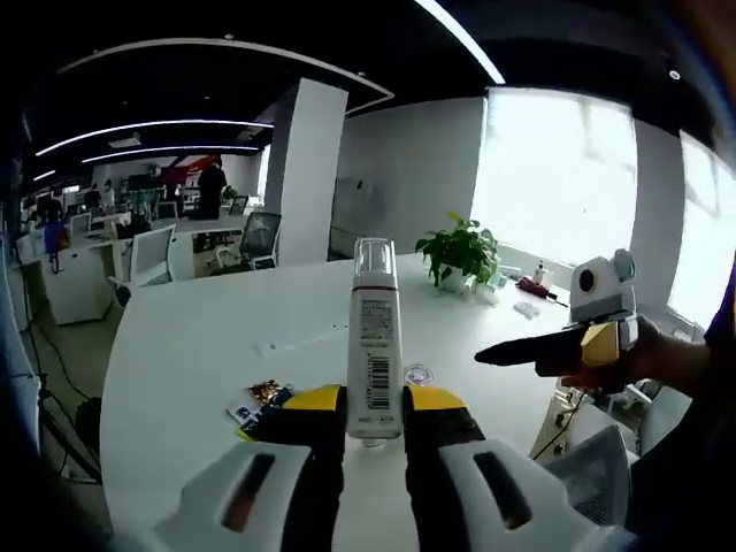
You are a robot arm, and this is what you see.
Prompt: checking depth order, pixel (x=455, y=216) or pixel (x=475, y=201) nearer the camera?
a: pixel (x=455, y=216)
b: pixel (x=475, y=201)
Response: a: pixel (x=455, y=216)

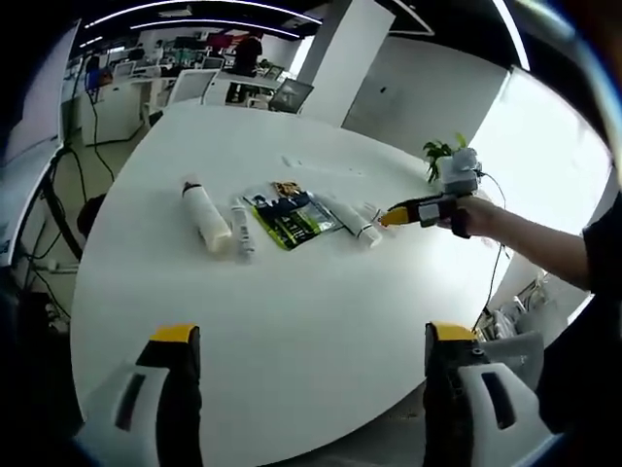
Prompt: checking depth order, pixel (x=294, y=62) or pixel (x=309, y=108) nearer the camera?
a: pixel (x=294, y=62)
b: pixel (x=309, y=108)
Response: b: pixel (x=309, y=108)

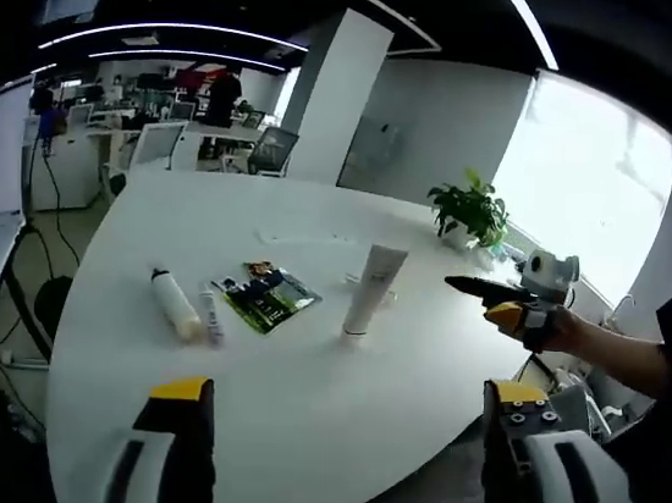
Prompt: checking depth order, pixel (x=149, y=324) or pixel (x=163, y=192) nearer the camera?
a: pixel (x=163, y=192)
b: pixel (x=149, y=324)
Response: b: pixel (x=149, y=324)

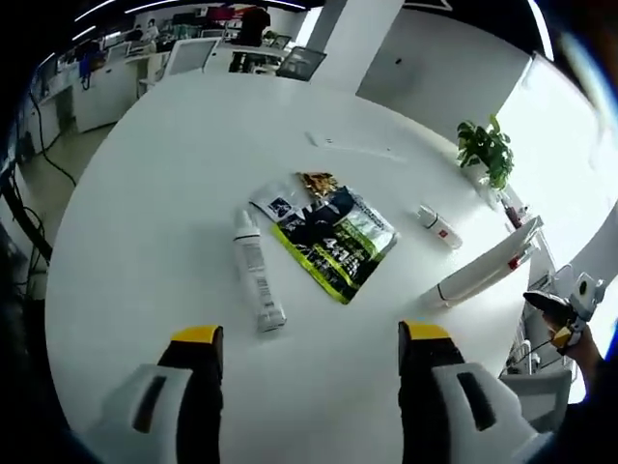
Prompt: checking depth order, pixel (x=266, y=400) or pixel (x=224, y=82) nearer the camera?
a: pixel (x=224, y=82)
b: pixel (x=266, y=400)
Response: b: pixel (x=266, y=400)

